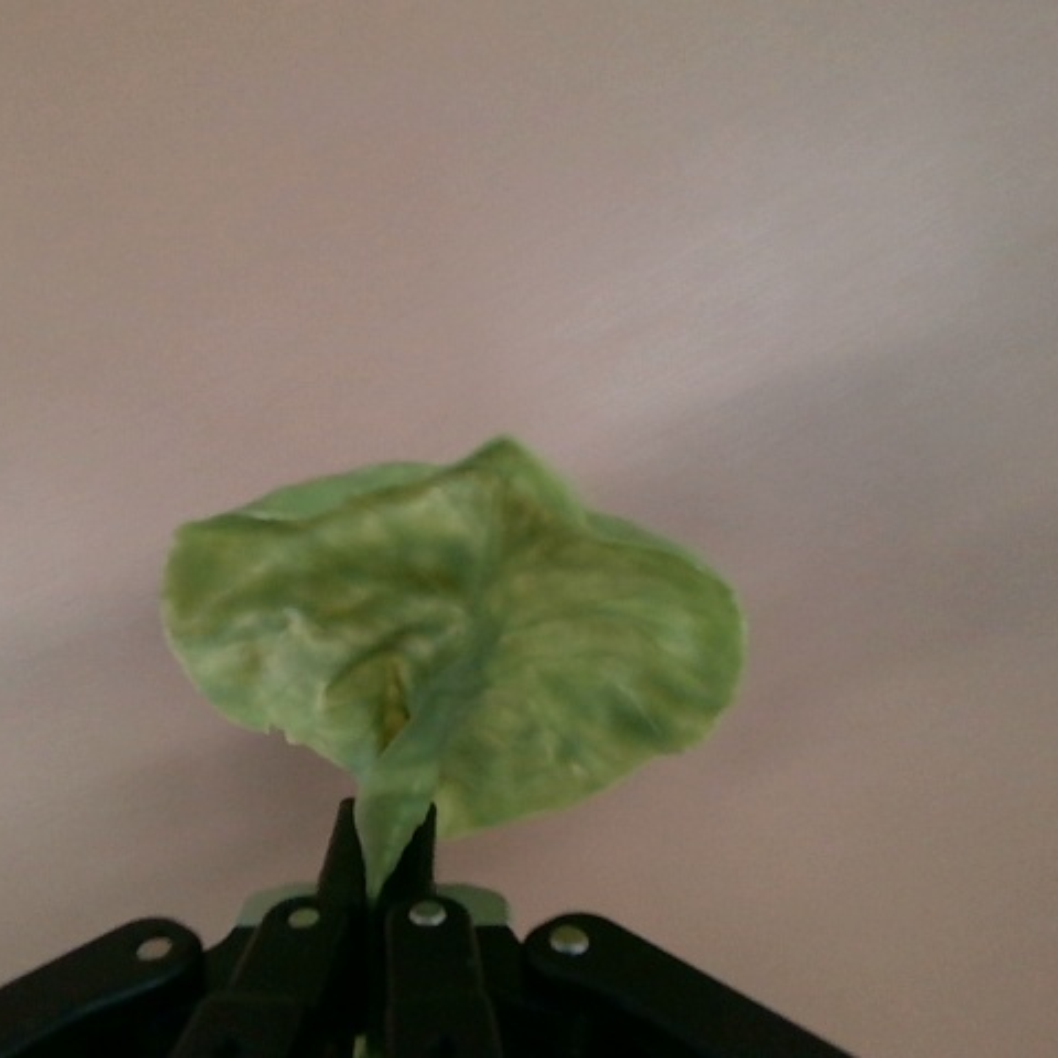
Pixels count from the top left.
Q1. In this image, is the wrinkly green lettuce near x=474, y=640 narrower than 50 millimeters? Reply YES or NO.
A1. NO

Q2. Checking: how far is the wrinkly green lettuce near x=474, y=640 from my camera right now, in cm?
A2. I'd say 20.1 centimeters.

